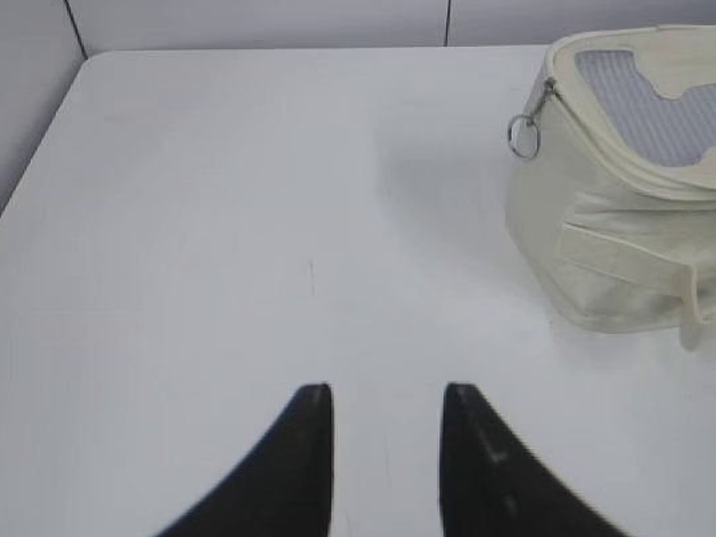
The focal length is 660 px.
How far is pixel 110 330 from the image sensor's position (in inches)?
17.54

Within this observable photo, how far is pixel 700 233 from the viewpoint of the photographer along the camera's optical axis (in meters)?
0.374

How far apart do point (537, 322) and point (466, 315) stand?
0.157ft

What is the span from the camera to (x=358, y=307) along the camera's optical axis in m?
0.456

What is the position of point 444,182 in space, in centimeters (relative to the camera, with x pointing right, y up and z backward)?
(7.2, 7.2, -54.8)

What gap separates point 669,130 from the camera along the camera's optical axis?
369 mm

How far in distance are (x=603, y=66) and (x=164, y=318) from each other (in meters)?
0.331

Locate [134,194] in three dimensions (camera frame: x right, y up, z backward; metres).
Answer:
(-0.182, 0.061, -0.540)

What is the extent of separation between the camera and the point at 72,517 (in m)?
0.361

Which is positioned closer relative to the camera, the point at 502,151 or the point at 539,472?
the point at 539,472

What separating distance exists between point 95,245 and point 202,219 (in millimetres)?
80

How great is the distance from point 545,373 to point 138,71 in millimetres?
499

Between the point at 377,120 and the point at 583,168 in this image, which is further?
the point at 377,120

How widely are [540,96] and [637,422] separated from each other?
8.17 inches

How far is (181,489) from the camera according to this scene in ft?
1.215

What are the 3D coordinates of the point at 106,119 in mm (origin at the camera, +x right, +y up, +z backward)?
(-232, 138, -612)

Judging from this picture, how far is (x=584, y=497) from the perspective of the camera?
0.365 m

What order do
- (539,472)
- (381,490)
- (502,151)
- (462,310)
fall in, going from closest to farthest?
(539,472), (381,490), (462,310), (502,151)

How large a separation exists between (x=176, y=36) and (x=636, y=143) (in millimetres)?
520

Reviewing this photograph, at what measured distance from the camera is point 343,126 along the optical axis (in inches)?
23.74

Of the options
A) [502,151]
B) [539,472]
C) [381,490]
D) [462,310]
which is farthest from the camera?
[502,151]

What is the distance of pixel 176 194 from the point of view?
540mm

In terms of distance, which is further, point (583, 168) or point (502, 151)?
point (502, 151)
